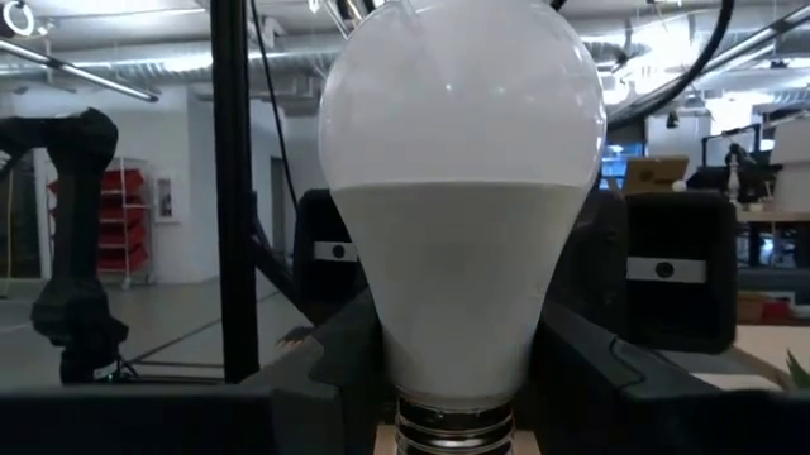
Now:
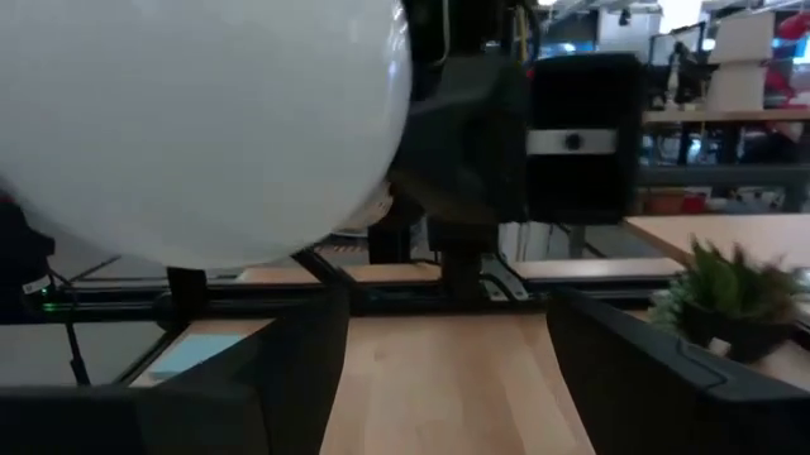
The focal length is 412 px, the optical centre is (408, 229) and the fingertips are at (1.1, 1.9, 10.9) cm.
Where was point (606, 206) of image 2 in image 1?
[705, 334]
